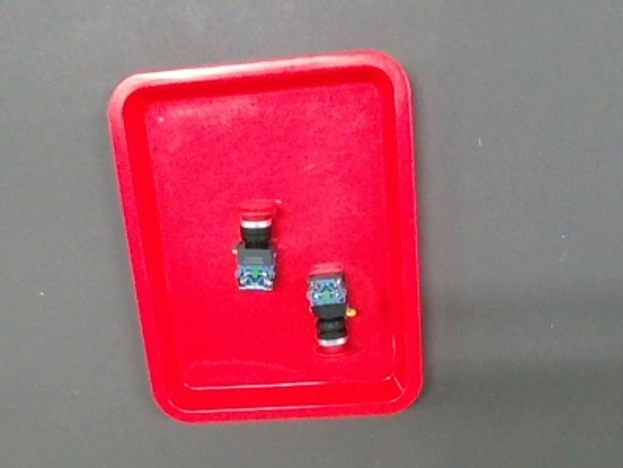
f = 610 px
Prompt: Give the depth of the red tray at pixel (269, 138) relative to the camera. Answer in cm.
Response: 56.7 cm

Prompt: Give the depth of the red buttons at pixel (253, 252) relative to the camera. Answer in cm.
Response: 55.6 cm

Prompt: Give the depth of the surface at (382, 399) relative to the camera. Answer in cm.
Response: 58.2 cm

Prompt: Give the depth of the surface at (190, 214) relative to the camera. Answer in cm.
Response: 58.5 cm

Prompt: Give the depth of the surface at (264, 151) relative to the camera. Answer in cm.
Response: 56.9 cm

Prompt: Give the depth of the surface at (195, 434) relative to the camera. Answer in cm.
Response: 62.3 cm

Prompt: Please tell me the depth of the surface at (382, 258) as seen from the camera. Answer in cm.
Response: 57.8 cm

